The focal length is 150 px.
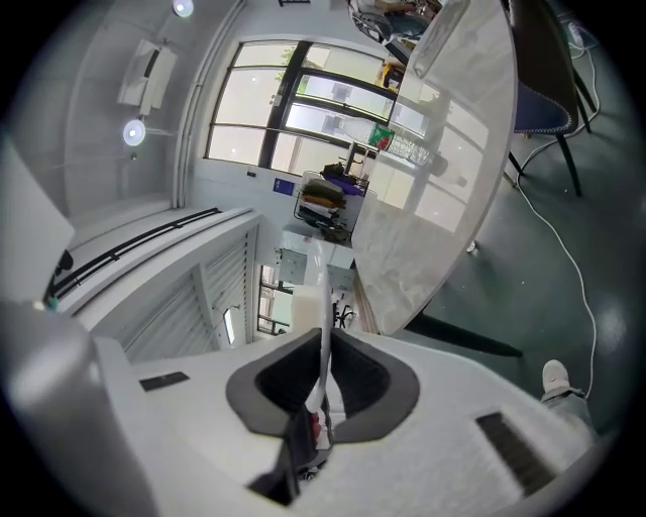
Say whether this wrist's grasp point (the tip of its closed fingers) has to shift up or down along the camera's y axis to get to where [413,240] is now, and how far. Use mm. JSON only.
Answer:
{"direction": "up", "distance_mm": 80}

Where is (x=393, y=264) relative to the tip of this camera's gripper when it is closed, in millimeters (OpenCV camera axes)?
(167, -29, 231)

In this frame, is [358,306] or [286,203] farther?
[286,203]

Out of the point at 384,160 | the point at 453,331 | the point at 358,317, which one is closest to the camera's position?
the point at 453,331

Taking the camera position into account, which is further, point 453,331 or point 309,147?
point 309,147

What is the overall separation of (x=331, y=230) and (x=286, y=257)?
123.2cm

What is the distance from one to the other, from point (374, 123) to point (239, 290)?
180.50 inches

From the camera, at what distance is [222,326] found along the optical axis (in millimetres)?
3009

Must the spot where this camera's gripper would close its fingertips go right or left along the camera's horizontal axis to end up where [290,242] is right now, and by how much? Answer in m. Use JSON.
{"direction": "left", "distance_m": 0.739}

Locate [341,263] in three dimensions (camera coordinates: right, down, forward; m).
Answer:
(0.385, 0.202, 3.368)

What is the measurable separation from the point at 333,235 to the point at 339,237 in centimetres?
13.3

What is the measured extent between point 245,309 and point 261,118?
18.178 ft

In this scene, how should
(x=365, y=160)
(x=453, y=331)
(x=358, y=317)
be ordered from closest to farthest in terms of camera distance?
(x=453, y=331) < (x=358, y=317) < (x=365, y=160)

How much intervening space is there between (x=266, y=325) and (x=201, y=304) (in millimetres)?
3919

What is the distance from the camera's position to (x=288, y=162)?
323.9 centimetres

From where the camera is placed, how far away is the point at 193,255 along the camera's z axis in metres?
1.58

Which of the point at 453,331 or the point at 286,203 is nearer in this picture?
the point at 453,331

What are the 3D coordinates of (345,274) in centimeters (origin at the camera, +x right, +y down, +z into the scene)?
(50.7, 48.0, 357.5)

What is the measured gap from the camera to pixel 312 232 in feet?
11.69

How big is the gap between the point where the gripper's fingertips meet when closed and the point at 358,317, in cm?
275.8

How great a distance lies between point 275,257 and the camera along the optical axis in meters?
3.94

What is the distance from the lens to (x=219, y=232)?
6.991ft

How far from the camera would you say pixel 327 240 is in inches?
123.47

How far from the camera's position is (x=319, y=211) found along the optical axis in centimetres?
292.3

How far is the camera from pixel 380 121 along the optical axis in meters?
2.72

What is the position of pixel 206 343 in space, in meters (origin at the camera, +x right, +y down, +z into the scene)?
(-2.503, 1.909, 2.477)

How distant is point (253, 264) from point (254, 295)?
1.25 metres
